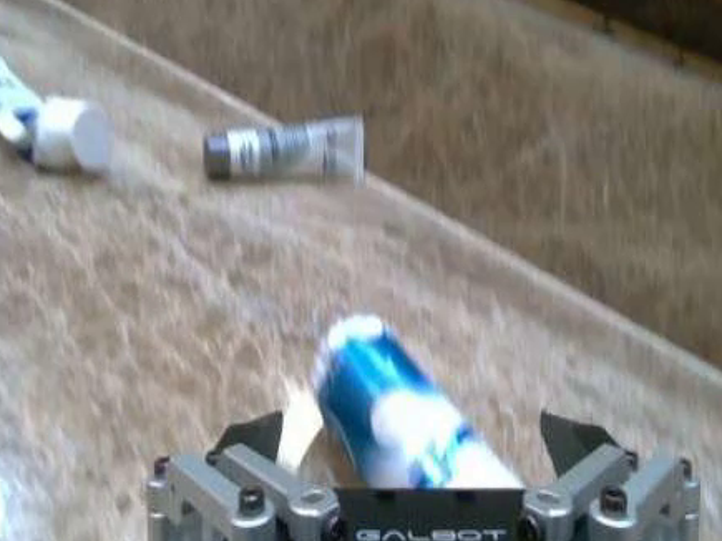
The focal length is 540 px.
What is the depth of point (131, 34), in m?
0.479
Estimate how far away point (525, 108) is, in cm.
34.7
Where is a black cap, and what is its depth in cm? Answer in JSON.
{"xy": [216, 146], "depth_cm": 34.9}
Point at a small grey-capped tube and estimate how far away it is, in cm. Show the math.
Pixel: (322, 150)
Edge pixels: (203, 149), (364, 149)
Size in the image = 364 - 203 = 161 px
Physical size ≈ 11.5 cm
Distance = focal length · physical size / size in the image = 540 · 11.5 / 161 = 38.6 cm
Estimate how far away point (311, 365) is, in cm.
25.6
